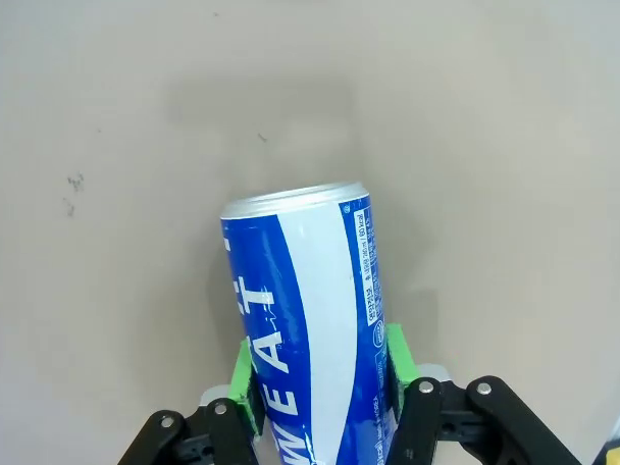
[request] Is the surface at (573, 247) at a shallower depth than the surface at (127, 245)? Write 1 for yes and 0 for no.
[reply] 0
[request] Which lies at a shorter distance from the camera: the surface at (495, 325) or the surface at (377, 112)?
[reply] the surface at (377, 112)
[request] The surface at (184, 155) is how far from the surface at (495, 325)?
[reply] 17.8 cm
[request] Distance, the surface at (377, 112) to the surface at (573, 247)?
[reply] 15.2 cm
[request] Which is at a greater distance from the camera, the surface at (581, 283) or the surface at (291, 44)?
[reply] the surface at (581, 283)
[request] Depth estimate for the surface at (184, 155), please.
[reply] 14.1 cm
